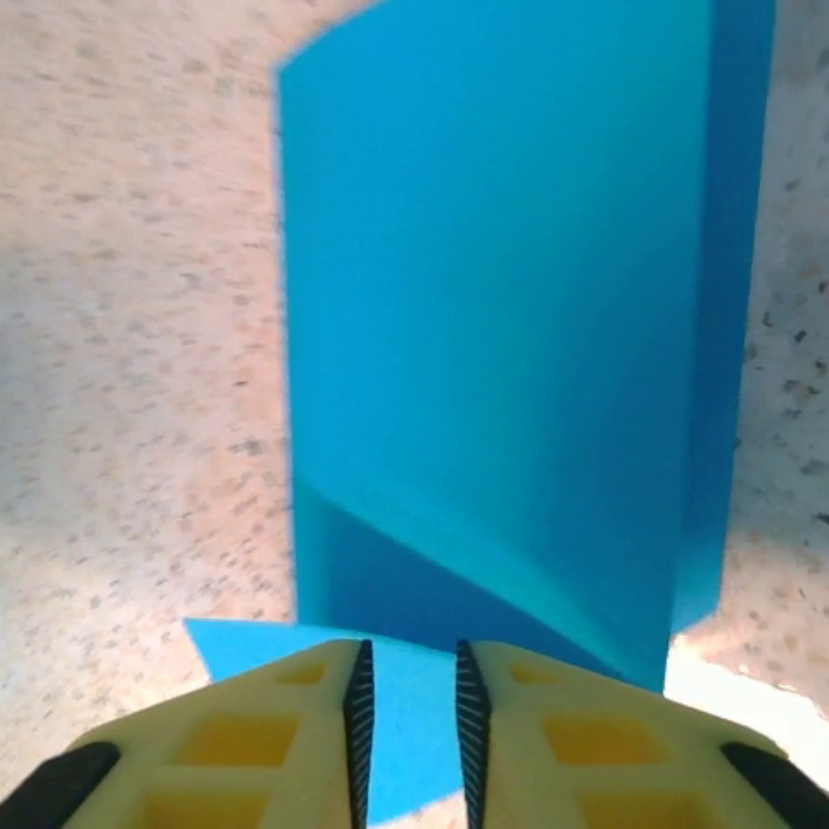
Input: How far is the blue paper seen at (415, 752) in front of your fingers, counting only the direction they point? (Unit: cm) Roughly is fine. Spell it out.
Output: three centimetres
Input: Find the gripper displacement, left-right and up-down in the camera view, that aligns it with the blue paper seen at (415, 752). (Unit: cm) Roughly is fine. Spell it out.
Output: zero centimetres right, then six centimetres down
